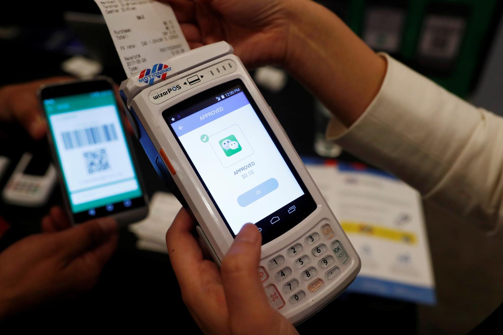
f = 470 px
the white paper document seen at (380, 230) depth: 698 mm.
